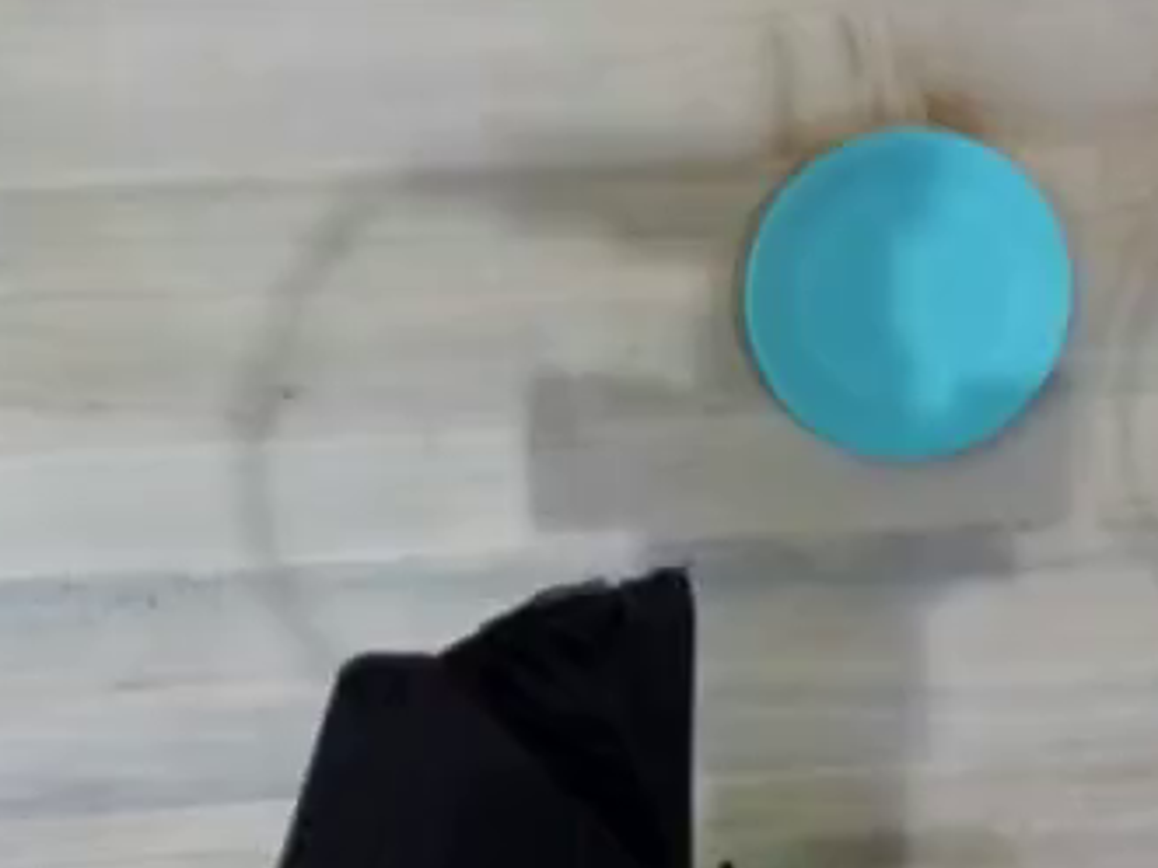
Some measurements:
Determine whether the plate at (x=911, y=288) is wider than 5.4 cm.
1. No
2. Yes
2
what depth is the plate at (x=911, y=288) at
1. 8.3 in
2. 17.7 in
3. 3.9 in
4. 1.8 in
2
